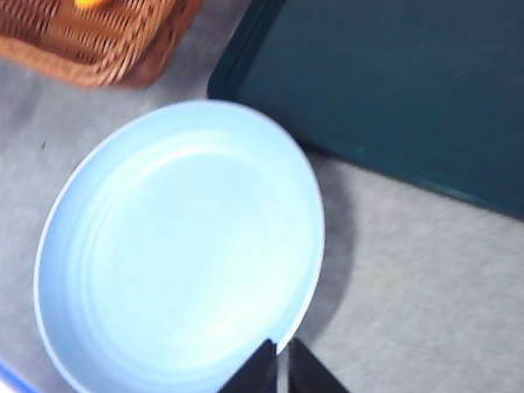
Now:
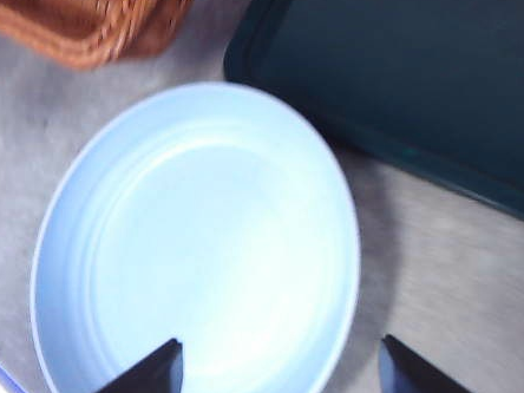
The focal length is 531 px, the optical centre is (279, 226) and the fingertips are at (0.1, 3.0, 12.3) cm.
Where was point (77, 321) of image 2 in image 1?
[76, 307]
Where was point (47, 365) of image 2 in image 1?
[52, 346]
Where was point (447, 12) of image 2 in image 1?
[387, 46]
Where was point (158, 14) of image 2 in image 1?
[153, 49]
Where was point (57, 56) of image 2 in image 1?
[67, 77]
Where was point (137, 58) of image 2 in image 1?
[131, 87]
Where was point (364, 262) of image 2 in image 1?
[327, 239]
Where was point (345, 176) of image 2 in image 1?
[311, 172]
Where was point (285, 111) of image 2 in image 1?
[262, 122]
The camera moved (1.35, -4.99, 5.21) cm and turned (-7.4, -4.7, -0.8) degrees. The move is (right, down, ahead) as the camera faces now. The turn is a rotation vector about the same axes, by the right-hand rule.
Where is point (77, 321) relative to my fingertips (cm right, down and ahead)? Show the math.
Match in image 1: (76, 307)
Lens distortion: small
With the camera's turn undone = (76, 307) rotated by (7.4, 4.7, 0.8) degrees = (126, 234)
Parallax in y = 234 − 321 = -87 px
Pixels from centre = 234 − 226 = 8 px
Depth = (focal length × move down − pixels from centre × move ahead) ÷ parallax = (531 × (-4.99) − 8 × 5.21) ÷ (-87) = (-2649.69 − 41.68) ÷ (-87) = -2691.37 ÷ (-87) = 30.9 cm
Right of the camera = (x − centre x) × depth ÷ focal length = (77 − 279) × 30.9 ÷ 531 = -11.8 cm
Down from the camera = (y − centre y) × depth ÷ focal length = (321 − 226) × 30.9 ÷ 531 = 5.5 cm
Offset = (right, down, depth) − fingertips = (-11.8, 5.5, 30.9) − (0.1, 3.0, 12.3) = (-11.9, 2.5, 18.6) cm
Between the fingers? no
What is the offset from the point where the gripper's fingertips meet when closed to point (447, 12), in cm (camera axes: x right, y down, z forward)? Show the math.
Match in image 1: (387, 46)
Lens distortion: small
With the camera's turn undone = (387, 46) rotated by (7.4, 4.7, 0.8) degrees = (444, -37)
Parallax in y = -37 − 12 = -49 px
Pixels from centre = -37 − 226 = -263 px
Depth = (focal length × move down − pixels from centre × move ahead) ÷ parallax = (531 × (-4.99) − (-263) × 5.21) ÷ (-49) = (-2649.69 − (-1370.23)) ÷ (-49) = -1279.46 ÷ (-49) = 26.1 cm
Right of the camera = (x − centre x) × depth ÷ focal length = (447 − 279) × 26.1 ÷ 531 = 8.3 cm
Down from the camera = (y − centre y) × depth ÷ focal length = (12 − 226) × 26.1 ÷ 531 = -10.5 cm
Offset = (right, down, depth) − fingertips = (8.3, -10.5, 26.1) − (0.1, 3.0, 12.3) = (8.2, -13.5, 13.8) cm
Between the fingers? no
